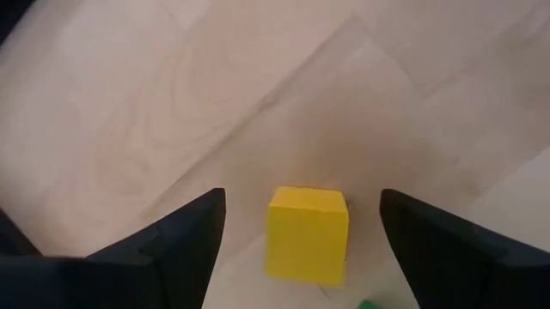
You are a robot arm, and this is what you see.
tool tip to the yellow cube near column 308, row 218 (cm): 1.2
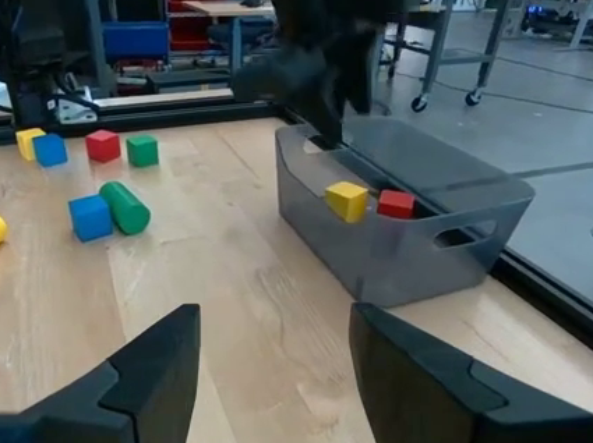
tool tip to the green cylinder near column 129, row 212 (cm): 32.7
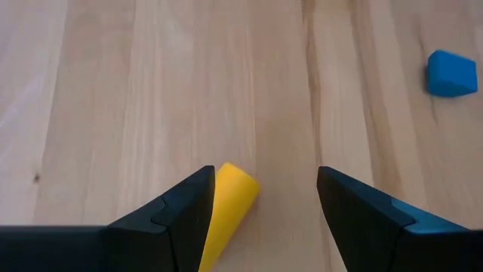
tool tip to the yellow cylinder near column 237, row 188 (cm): 3.8
